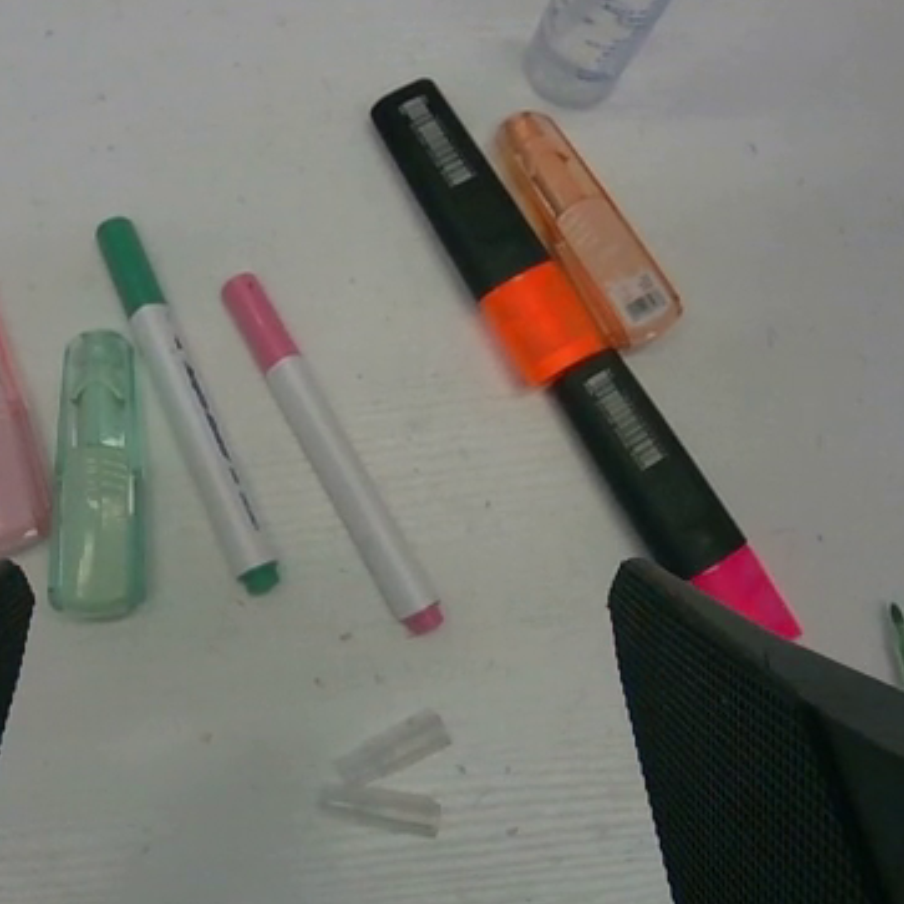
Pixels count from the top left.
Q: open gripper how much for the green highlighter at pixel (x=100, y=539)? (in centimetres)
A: Just about 2.4 cm.
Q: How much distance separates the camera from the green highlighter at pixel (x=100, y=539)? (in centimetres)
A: Approximately 27.9 cm.
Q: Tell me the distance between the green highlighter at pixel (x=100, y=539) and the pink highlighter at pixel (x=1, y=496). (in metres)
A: Roughly 0.031 m in a straight line.
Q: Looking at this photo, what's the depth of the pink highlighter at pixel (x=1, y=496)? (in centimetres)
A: Maybe 27.9 cm.
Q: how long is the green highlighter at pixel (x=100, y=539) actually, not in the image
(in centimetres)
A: Maybe 8.5 cm.
